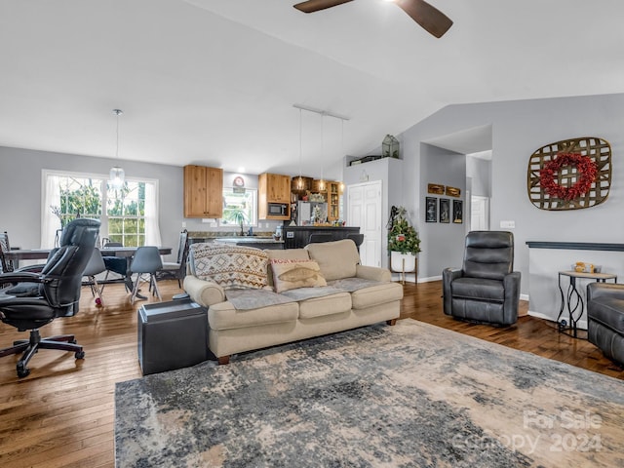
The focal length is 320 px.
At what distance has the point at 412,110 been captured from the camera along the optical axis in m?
6.00

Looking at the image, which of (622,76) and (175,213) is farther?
(175,213)

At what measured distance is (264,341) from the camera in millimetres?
2615

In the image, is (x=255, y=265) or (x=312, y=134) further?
(x=312, y=134)

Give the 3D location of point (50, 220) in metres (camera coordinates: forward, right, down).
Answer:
(5.52, -4.57, -0.23)

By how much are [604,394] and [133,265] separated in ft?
16.5

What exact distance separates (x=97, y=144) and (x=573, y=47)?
658 cm

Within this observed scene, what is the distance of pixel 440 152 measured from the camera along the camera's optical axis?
6.82m

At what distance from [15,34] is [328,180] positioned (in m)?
6.58

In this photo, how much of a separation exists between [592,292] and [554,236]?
1.81m

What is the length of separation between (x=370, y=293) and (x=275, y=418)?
1678mm

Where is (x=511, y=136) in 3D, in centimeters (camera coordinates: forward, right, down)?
(493, 311, -151)

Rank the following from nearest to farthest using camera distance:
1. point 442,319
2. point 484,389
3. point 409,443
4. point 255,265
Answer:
point 409,443 < point 484,389 < point 255,265 < point 442,319

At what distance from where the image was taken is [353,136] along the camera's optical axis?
658cm

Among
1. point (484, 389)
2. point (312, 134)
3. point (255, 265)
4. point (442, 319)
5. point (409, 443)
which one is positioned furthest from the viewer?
point (312, 134)

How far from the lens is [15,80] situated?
3.61m

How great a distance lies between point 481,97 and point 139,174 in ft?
20.6

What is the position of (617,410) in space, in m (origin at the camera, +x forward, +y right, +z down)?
(1.83, 1.77, 1.03)

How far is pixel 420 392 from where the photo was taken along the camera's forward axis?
2.03m

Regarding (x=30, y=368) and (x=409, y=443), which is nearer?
(x=409, y=443)

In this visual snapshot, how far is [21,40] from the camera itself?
3.11 meters

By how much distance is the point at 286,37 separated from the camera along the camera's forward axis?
362cm

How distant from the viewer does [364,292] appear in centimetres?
314
